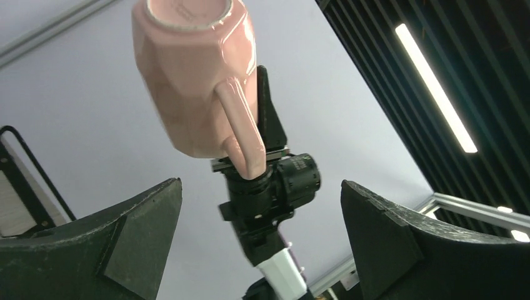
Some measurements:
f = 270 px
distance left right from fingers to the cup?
Lining my fingers up with the cup takes a sideways move of 33 mm left.
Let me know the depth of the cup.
The cup is at a depth of 135 mm.
